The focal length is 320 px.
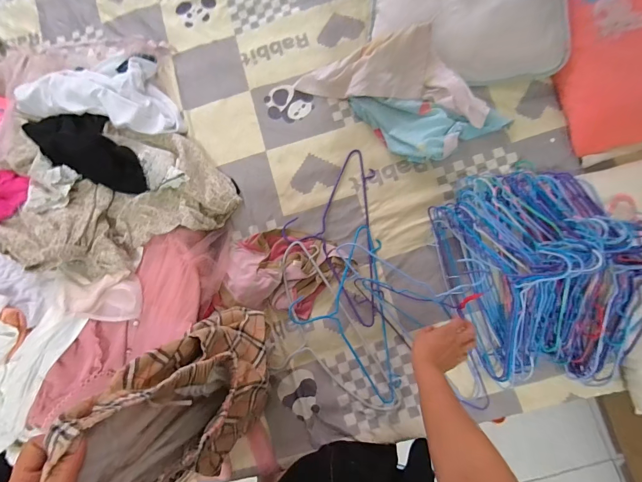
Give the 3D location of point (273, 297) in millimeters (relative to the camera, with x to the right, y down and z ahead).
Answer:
(-111, 133, 756)

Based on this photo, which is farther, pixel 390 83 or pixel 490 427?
pixel 490 427

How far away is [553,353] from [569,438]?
68.9 cm

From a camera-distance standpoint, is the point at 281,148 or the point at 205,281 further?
the point at 281,148

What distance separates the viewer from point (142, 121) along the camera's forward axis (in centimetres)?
81.0

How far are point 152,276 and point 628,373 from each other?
39.69 inches

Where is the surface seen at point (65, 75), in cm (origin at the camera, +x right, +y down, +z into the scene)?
(-65.0, -42.0, 81.7)

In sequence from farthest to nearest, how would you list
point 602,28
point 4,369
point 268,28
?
1. point 268,28
2. point 602,28
3. point 4,369

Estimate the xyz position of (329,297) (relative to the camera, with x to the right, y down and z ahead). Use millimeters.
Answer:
(21, 134, 758)

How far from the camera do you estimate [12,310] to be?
24.25 inches

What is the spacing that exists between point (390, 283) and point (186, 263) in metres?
0.47

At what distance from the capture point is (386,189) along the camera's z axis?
788mm

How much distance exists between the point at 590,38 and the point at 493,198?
401mm

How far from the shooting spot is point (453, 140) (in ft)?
2.37

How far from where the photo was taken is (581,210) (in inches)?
26.50

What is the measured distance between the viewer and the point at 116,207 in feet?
2.50

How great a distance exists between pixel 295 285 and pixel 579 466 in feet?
3.81

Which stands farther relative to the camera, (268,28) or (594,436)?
(594,436)

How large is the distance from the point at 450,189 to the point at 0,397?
3.423 feet

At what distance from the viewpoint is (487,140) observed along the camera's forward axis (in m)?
0.76

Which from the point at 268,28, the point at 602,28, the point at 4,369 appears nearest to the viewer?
the point at 4,369

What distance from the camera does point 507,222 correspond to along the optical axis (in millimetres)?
714

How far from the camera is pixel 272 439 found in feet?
2.34
